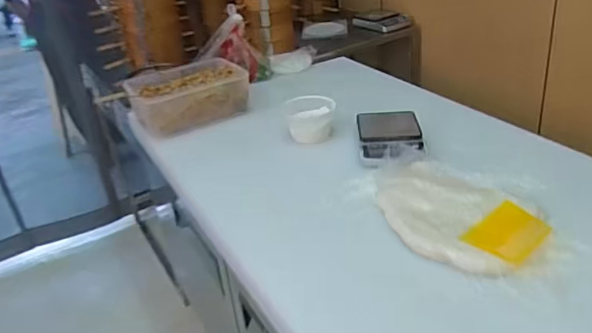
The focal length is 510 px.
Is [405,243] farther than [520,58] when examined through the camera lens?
No

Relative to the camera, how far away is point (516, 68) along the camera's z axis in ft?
5.65

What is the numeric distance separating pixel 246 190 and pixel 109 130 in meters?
1.40

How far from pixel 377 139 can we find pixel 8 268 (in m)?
1.83

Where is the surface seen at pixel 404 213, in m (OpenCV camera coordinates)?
(0.204, 0.088, 0.952)

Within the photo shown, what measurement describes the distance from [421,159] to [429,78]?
109.7cm

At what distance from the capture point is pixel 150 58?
5.777ft

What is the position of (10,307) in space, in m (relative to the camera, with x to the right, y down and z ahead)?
(-1.239, 0.615, 2.306)

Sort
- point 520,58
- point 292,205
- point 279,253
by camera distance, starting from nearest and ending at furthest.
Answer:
point 279,253 < point 292,205 < point 520,58

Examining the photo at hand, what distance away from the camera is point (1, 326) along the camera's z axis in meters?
2.31

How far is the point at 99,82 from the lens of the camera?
224.6 centimetres

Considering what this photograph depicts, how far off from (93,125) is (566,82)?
1893mm

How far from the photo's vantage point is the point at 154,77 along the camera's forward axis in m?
1.54

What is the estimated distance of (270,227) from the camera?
1.04 metres

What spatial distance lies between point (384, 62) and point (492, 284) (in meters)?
1.66

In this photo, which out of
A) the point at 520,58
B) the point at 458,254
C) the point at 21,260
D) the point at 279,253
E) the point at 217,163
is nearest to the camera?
the point at 458,254

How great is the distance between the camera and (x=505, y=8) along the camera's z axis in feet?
5.56

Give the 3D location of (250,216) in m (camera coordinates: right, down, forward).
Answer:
(-0.093, 0.105, 1.069)

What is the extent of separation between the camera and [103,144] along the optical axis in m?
2.32

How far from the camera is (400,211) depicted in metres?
0.96

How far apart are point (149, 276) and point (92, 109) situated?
82.6 centimetres

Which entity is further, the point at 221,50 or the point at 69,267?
the point at 69,267

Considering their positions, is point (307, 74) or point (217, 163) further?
point (307, 74)
